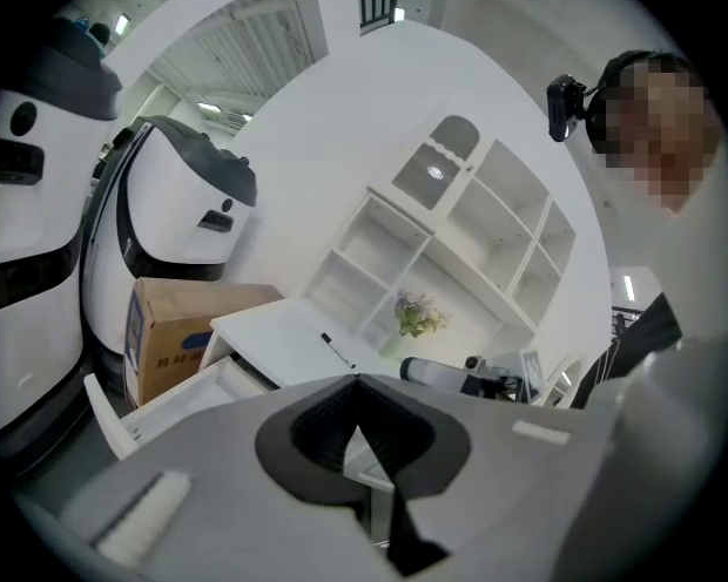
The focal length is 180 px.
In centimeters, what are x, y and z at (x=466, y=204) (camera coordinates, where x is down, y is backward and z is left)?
(-42.7, -76.2, -51.3)

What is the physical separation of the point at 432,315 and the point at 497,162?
87.5cm

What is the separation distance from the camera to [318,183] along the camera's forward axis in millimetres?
845

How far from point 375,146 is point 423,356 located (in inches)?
46.70

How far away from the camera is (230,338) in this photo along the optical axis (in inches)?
10.87

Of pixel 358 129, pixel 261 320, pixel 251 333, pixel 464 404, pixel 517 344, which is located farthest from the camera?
pixel 358 129

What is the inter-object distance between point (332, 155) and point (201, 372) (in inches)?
43.23

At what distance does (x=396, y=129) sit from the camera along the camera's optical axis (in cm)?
80.8

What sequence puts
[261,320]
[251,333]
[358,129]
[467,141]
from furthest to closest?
[358,129] → [467,141] → [261,320] → [251,333]

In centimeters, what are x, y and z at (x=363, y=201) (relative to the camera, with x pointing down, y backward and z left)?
(-32.9, -60.5, 0.1)

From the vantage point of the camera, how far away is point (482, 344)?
891mm

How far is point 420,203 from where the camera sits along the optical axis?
589mm

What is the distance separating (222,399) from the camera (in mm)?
316

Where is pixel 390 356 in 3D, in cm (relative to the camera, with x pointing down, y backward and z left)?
(28.9, -75.5, -11.8)

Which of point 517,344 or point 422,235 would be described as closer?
point 422,235

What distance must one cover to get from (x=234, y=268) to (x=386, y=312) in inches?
35.28

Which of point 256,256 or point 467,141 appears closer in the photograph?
point 467,141

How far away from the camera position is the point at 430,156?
577 mm

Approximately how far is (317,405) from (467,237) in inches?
40.22

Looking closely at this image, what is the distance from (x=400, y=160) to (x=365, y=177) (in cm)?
30.5

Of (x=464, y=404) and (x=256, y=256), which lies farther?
(x=256, y=256)

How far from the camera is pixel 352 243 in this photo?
864 mm

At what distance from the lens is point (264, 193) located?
85.3 centimetres
